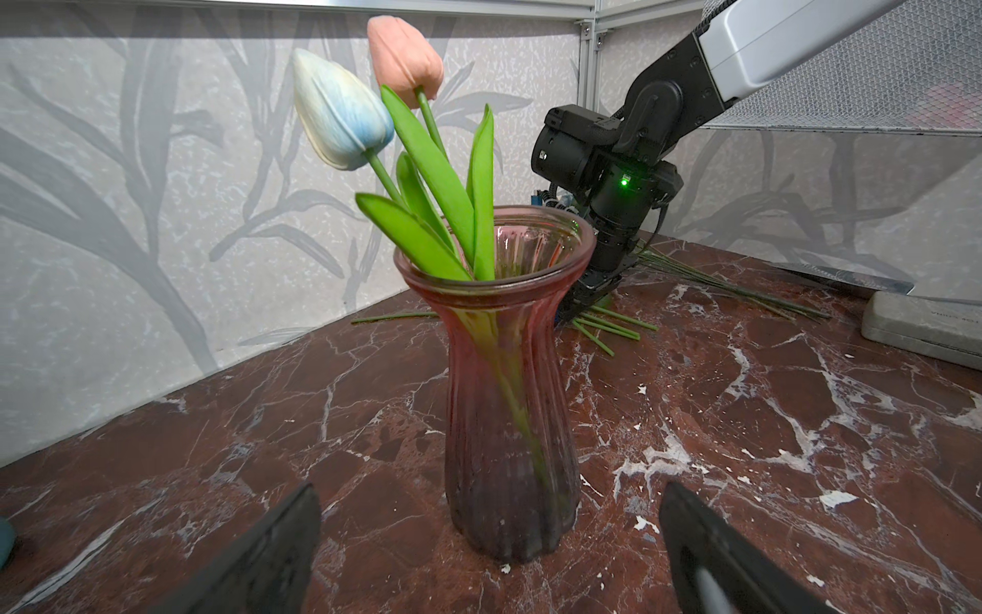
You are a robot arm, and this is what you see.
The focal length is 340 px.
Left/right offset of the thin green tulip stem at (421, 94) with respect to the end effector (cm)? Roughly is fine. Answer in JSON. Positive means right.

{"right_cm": -3}

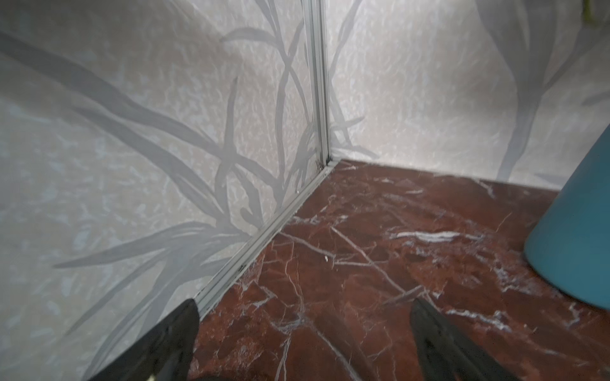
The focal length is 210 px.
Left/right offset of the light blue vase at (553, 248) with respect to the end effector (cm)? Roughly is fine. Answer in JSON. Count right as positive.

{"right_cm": 27}

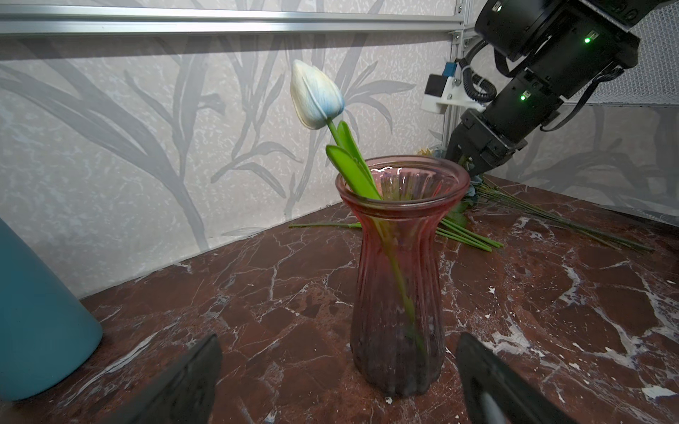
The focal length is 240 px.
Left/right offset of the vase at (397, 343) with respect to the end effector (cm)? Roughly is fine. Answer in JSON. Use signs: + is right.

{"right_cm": 5}

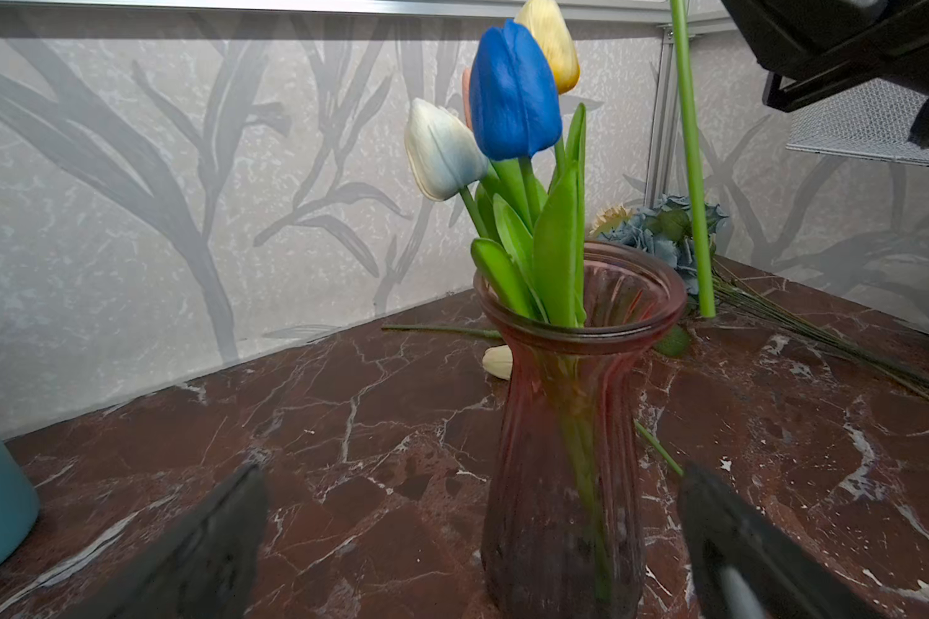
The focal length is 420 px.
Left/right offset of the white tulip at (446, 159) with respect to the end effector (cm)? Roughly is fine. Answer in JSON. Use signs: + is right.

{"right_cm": -1}

